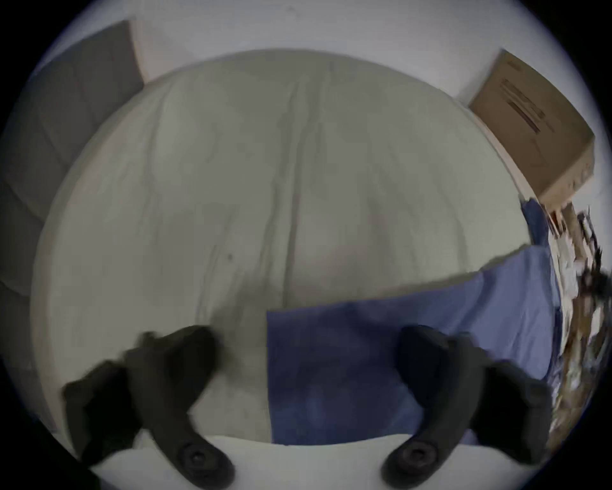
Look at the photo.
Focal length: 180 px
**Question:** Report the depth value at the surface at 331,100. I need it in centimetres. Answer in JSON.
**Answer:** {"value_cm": 17.0}

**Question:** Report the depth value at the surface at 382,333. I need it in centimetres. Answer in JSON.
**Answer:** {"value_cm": 8.6}

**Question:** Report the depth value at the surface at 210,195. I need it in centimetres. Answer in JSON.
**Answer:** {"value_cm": 10.8}

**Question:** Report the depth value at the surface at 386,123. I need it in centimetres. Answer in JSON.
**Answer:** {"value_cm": 16.2}

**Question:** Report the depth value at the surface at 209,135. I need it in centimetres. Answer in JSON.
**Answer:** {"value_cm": 13.2}

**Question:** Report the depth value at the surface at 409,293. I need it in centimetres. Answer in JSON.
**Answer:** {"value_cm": 9.5}

